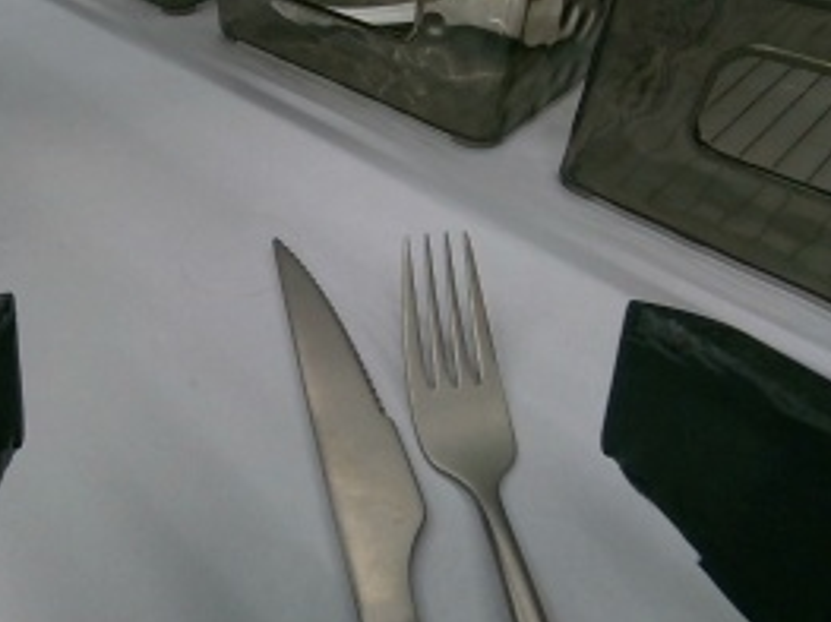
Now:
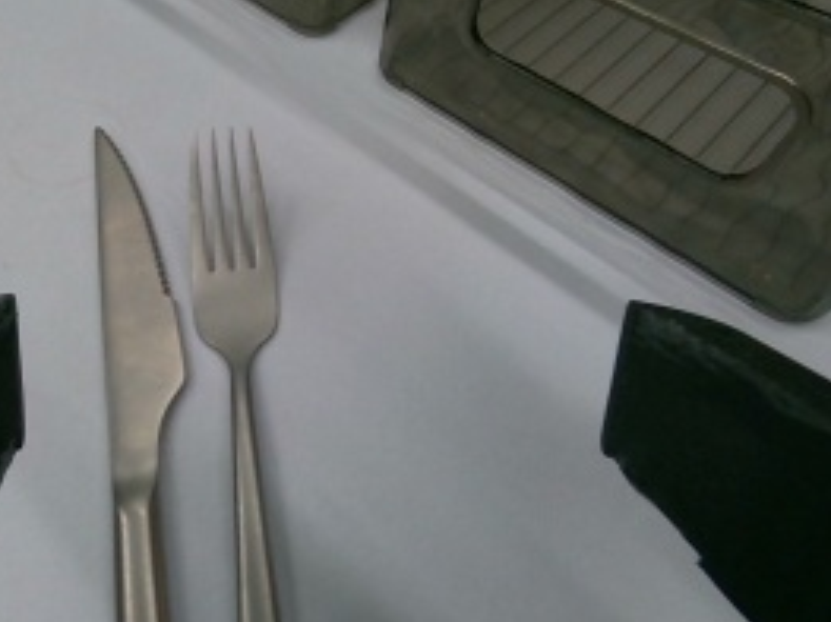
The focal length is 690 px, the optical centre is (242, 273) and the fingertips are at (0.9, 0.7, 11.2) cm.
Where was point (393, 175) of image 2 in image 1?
[606, 284]
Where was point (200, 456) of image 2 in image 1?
[463, 608]
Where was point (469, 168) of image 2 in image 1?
[688, 277]
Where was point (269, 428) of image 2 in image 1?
[540, 574]
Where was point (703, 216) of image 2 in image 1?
out of view
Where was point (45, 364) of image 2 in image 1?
[254, 494]
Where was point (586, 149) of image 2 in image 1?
[829, 250]
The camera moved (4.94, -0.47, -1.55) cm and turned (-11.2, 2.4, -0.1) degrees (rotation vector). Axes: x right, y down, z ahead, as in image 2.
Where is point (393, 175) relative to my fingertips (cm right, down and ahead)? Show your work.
Match in image 1: (606, 284)
Lens distortion: small
Without the rotation = (606, 284) rotated by (11.2, -2.4, 0.1) degrees = (575, 150)
Disparity in x = 575 - 393 = 182 px
Pixels from centre = 575 - 242 = 333 px
Depth = (focal length * move right - pixels from centre * move ahead) / disparity = (690 * 4.94 - 333 * (-1.55)) / 182 = (3408.6 - (-516.15)) / 182 = 3924.75 / 182 = 21.6 cm
Right of the camera = (x - centre x) * depth / focal length = (393 - 242) * 21.6 / 690 = 4.7 cm
Down from the camera = (y - centre y) * depth / focal length = (175 - 273) * 21.6 / 690 = -3.1 cm
Offset = (right, down, depth) - fingertips = (4.7, -3.1, 21.6) - (0.9, 0.7, 11.2) = (3.8, -3.8, 10.4) cm
Between the fingers? no
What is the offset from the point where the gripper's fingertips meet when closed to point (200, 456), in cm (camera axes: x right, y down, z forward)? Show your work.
Match in image 1: (463, 608)
Lens distortion: small
Without the rotation = (463, 608) rotated by (11.2, -2.4, 0.1) degrees = (417, 451)
Disparity in x = 417 - 200 = 217 px
Pixels from centre = 417 - 242 = 175 px
Depth = (focal length * move right - pixels from centre * move ahead) / disparity = (690 * 4.94 - 175 * (-1.55)) / 217 = (3408.6 - (-271.25)) / 217 = 3679.85 / 217 = 17.0 cm
Right of the camera = (x - centre x) * depth / focal length = (200 - 242) * 17.0 / 690 = -1.0 cm
Down from the camera = (y - centre y) * depth / focal length = (456 - 273) * 17.0 / 690 = 4.5 cm
Offset = (right, down, depth) - fingertips = (-1.0, 4.5, 17.0) - (0.9, 0.7, 11.2) = (-1.9, 3.8, 5.8) cm
Between the fingers? no
